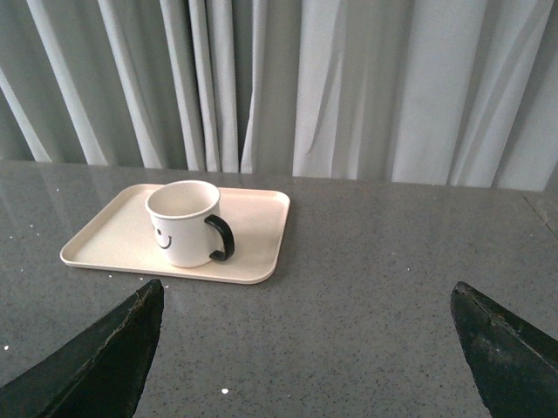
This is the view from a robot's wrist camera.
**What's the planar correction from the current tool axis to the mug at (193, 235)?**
4.5 in to the left, 6.5 in down

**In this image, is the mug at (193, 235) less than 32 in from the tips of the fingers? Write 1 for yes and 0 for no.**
1

